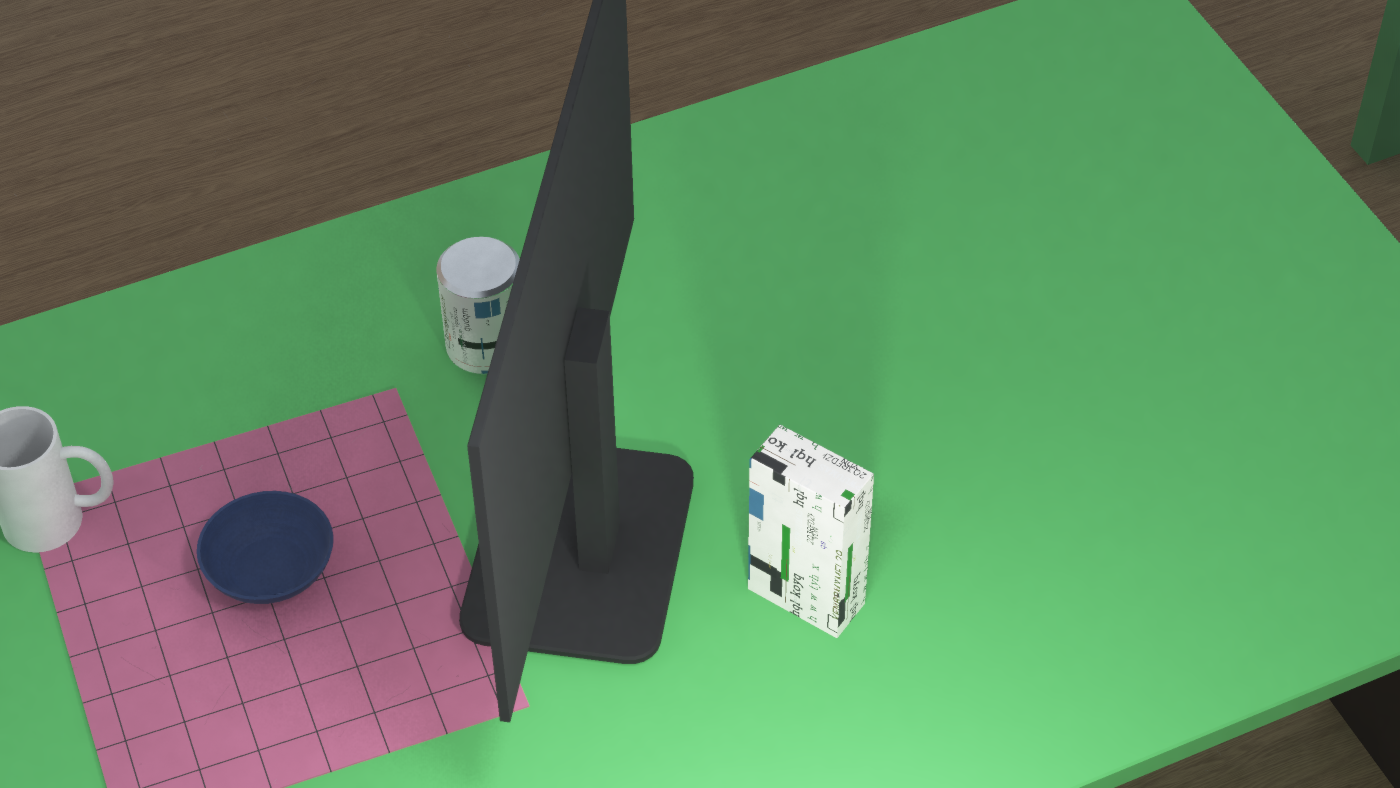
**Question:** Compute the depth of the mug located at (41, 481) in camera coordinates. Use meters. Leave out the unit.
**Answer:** 2.17

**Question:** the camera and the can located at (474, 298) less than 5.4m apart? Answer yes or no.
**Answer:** Yes.

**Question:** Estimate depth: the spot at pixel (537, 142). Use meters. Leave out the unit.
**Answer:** 3.78

